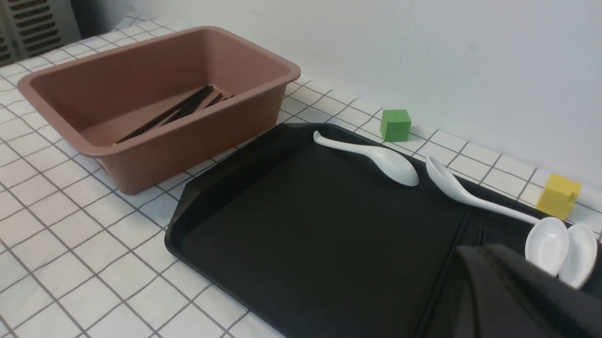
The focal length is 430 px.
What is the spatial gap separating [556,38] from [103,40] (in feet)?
2.636

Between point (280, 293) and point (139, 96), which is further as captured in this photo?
point (139, 96)

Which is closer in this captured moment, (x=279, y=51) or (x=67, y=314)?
(x=67, y=314)

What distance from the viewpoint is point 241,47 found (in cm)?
63.8

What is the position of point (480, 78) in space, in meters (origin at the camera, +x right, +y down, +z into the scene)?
(0.228, -0.131, 0.571)

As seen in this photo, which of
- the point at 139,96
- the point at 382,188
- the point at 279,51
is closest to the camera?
the point at 382,188

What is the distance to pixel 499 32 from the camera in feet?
1.723

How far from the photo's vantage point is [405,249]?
465 millimetres

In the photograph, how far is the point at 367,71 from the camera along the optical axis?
67.2 cm

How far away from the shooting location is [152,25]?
925 millimetres

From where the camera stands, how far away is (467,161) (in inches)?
23.38

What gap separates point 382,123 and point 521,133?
0.609 feet

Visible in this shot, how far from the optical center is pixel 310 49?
2.348 feet

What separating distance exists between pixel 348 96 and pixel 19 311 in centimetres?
53.5

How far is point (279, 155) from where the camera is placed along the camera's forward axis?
22.51 inches

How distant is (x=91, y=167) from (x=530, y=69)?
0.573 m

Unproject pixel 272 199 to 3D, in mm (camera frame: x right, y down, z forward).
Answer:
(-46, 28, 517)

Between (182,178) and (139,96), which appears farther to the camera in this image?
(139,96)

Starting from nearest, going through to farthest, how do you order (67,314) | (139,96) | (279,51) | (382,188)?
(67,314)
(382,188)
(139,96)
(279,51)

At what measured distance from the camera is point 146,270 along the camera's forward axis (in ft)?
1.441

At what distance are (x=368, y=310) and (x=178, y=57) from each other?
47.3cm

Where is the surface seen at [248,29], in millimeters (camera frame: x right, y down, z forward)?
(-111, -267, 776)

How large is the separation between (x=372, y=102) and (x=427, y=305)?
1.240ft
